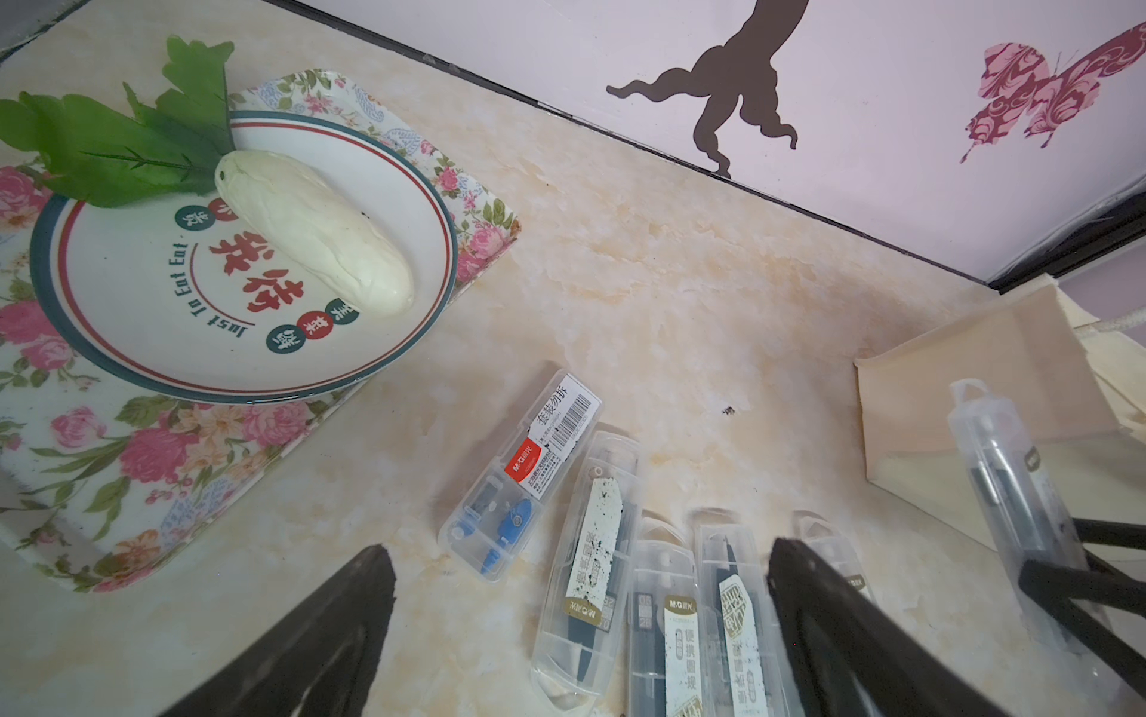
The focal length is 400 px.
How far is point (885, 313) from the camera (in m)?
0.486
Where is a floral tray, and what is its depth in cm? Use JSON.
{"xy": [154, 447], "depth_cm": 19.3}
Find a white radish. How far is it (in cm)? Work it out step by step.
Position in the image: (310, 229)
Edge pixels: (293, 260), (343, 197)
Apparent span = √((343 - 293)² + (260 - 197)²) = 80 px
Real span ≈ 4.3 cm
Distance = focal length × real span / apparent span = 400 × 4.3 / 80 = 21.5 cm
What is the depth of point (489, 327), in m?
0.290
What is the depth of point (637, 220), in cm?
40.1
